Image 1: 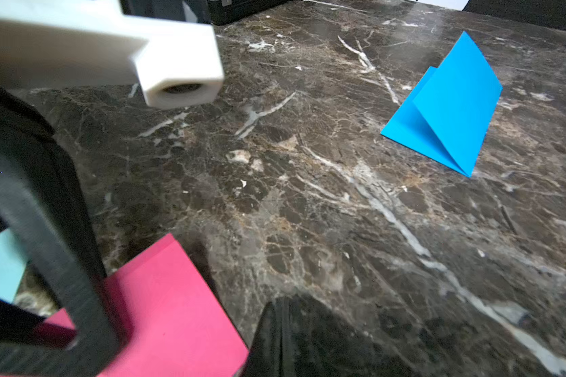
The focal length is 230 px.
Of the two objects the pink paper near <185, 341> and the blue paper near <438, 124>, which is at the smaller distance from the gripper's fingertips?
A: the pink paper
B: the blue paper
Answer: A
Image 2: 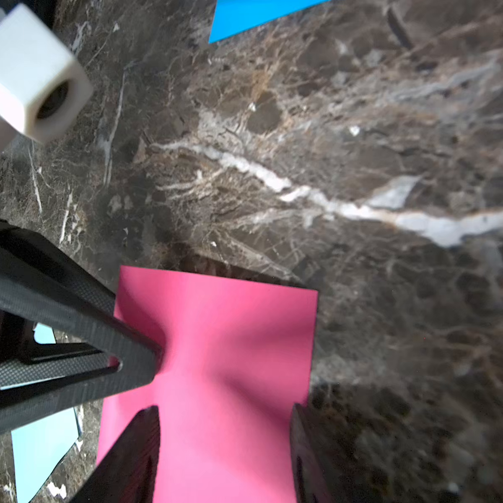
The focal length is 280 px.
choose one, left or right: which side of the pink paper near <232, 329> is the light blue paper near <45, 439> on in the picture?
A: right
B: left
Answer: B
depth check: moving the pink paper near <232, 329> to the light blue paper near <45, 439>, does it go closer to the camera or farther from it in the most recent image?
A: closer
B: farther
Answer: B
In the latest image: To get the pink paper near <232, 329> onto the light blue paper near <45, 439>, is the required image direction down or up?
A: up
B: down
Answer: B
